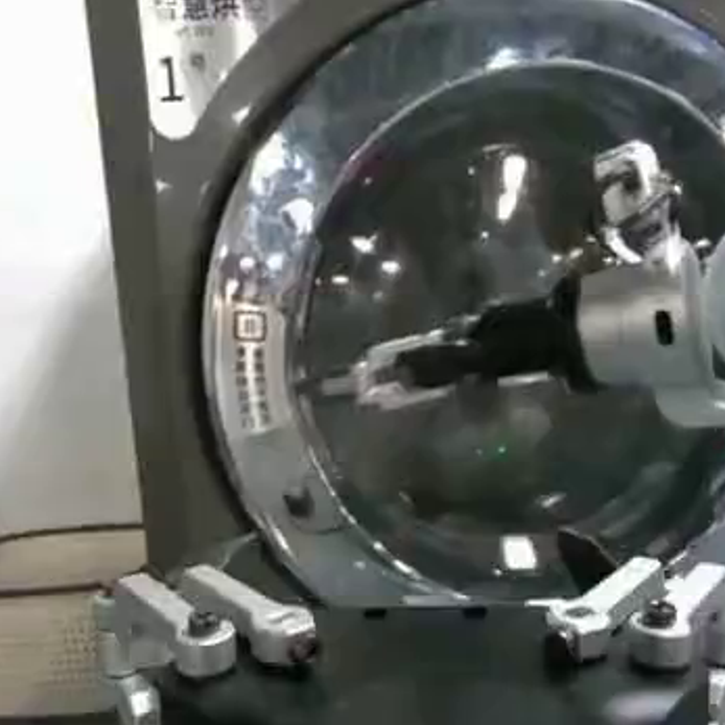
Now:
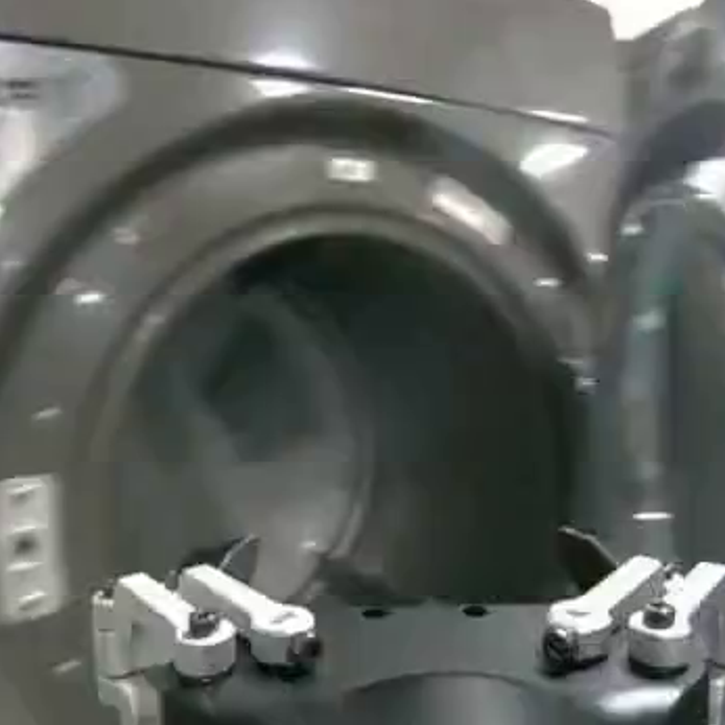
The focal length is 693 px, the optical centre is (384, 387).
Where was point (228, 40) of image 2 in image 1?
out of view
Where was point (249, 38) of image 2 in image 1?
out of view
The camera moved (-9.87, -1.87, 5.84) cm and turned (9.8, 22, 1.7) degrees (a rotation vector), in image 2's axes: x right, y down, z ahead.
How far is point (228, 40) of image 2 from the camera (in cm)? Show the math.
In image 1: out of view, so can't triangulate
Estimated depth ≈ 47.7 cm
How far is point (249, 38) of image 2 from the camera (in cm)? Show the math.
In image 1: out of view, so can't triangulate
Estimated depth ≈ 48.4 cm
